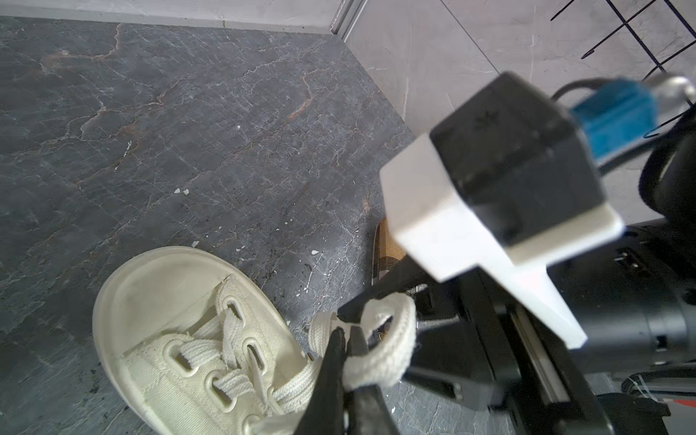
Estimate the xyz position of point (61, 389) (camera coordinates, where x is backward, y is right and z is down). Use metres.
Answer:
(-0.152, -0.178, 0.106)

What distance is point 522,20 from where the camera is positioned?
0.430m

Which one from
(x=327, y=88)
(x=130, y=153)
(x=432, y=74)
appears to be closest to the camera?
(x=130, y=153)

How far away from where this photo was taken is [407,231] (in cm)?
6.9

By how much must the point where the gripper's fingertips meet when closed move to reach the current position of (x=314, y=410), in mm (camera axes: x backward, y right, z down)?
(34, -8, -3)

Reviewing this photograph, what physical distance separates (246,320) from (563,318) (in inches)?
7.14

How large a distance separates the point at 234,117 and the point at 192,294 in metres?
0.217

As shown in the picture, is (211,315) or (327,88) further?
(327,88)

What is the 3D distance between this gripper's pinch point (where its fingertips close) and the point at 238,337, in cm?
10.9

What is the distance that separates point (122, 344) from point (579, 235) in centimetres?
22.2

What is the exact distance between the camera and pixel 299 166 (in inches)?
13.11

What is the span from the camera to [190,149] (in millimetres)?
261

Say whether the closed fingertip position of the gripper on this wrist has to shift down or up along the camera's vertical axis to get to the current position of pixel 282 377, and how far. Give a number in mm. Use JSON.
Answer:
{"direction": "down", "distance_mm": 62}

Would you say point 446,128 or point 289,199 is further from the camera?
point 289,199

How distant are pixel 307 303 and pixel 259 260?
66 mm

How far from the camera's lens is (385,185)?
3.16 inches

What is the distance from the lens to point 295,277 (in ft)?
0.864

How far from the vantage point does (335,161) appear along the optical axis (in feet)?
1.236

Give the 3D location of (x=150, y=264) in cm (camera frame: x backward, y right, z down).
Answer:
(-17.1, -13.8, 3.7)

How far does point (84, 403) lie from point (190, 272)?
0.298 feet

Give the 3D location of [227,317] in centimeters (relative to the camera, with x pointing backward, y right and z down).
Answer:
(-17.3, -8.5, 7.3)

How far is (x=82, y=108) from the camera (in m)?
0.223

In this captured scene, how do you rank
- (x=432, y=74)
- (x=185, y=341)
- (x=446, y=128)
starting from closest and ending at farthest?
(x=446, y=128) → (x=185, y=341) → (x=432, y=74)

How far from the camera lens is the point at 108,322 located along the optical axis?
148 mm

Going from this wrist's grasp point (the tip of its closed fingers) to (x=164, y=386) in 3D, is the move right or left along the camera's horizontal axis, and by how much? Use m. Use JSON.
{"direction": "left", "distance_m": 0.108}

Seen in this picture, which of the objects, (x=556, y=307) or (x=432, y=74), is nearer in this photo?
(x=556, y=307)

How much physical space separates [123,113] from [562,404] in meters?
0.368
